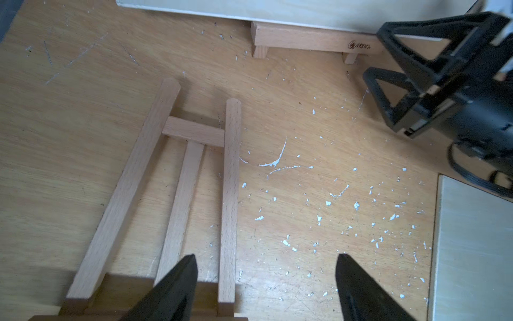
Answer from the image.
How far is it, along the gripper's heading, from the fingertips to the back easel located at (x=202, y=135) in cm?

About 12.9 centimeters along the axis.

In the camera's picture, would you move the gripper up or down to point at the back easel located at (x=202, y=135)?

Direction: up.

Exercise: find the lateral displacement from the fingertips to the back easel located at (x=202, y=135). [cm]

About 6.7 centimeters left.

